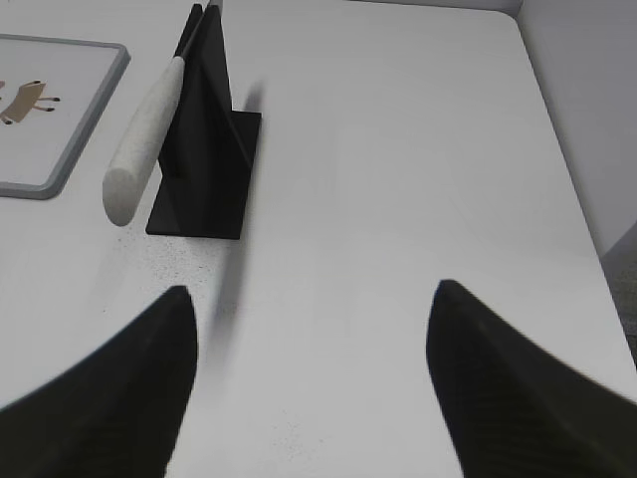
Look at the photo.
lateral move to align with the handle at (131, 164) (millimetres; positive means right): -94
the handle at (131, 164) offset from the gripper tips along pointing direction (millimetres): 149
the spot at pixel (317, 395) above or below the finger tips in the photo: below
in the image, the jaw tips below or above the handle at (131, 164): below
